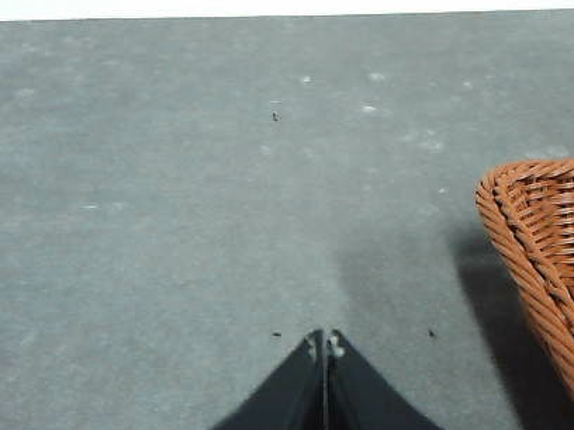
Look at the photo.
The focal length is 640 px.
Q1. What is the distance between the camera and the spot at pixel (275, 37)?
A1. 0.672 m

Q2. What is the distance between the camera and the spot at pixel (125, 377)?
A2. 0.283 m

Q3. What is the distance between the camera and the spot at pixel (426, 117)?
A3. 0.500 m

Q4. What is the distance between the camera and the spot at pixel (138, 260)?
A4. 0.354 m

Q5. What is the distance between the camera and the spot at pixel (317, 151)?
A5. 0.457 m

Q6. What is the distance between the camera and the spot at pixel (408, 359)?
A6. 0.285 m

